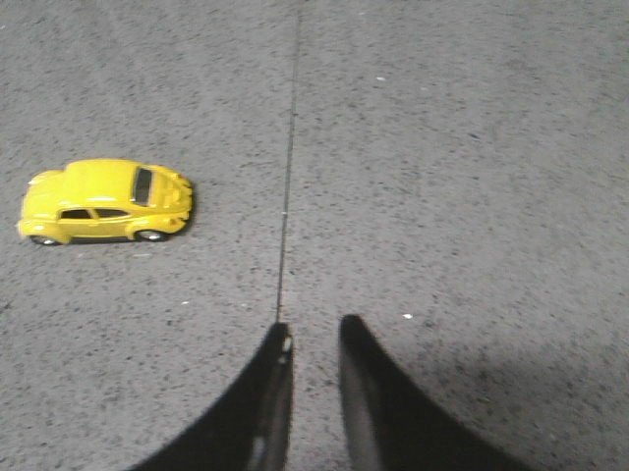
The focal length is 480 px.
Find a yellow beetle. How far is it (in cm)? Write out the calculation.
Location: (101, 198)
Edge pixels: (23, 203), (192, 197)
Span in the image = sqrt((192 - 23)^2 + (203 - 197)^2) = 169 px
Actual span ≈ 10.1 cm
Depth = focal length * actual span / span in the image = 480 * 10.1 / 169 = 28.7 cm
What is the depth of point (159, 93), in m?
0.367
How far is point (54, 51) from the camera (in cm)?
40.1
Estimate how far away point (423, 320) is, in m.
0.266
